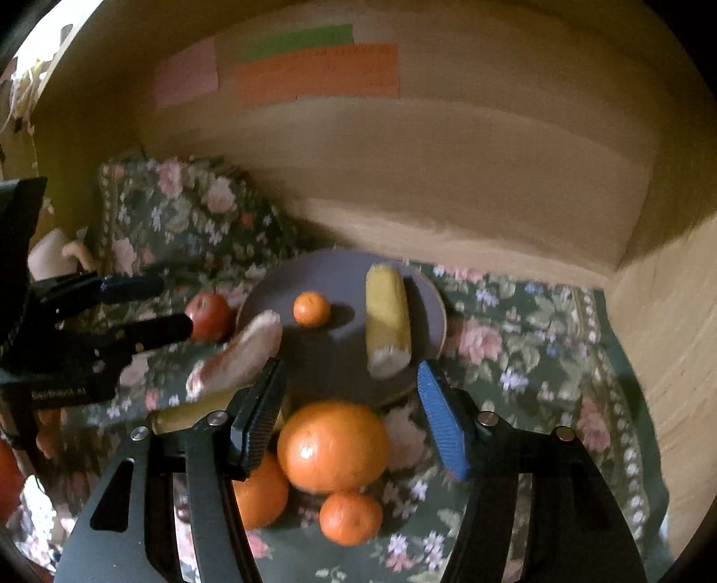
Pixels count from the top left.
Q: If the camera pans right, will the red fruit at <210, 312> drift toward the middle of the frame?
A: no
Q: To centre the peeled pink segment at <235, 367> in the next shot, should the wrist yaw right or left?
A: left
